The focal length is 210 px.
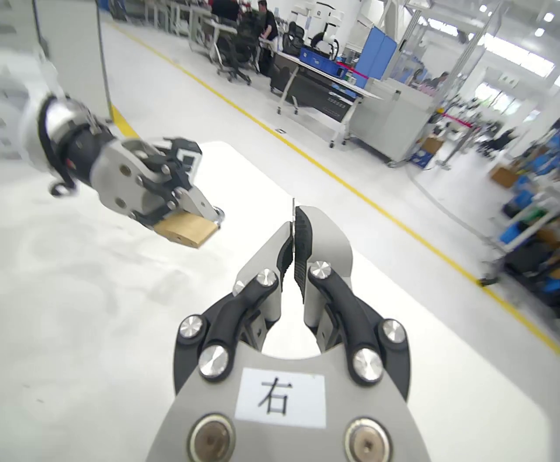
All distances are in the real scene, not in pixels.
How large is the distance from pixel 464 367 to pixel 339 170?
93.22 inches

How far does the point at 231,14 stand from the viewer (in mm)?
3839

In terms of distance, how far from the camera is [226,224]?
0.422m

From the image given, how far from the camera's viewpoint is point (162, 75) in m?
3.026

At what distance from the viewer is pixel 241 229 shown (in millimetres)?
425

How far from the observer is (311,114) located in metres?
3.678

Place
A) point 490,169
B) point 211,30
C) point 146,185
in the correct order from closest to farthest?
1. point 146,185
2. point 211,30
3. point 490,169

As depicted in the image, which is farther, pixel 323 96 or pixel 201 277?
pixel 323 96

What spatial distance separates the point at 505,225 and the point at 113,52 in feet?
22.008

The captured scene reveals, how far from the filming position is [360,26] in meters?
5.331

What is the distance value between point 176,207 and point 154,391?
0.215 m

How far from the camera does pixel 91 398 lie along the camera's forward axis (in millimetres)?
200

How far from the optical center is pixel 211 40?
14.036 ft

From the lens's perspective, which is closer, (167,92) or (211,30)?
(167,92)

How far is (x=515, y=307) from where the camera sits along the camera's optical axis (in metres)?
1.699

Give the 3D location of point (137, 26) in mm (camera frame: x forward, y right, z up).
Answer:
(4330, -3500, 4628)

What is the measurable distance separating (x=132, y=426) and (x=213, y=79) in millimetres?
4448

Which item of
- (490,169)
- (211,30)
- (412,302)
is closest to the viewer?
(412,302)

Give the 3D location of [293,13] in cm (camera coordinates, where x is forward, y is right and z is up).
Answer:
(369.2, 13.5, 396.0)

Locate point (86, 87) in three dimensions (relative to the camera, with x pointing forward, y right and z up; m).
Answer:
(1.458, -1.577, 1.072)

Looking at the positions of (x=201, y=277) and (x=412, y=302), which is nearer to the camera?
(x=201, y=277)

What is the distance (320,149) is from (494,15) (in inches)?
97.74

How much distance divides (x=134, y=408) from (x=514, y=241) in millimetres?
3470
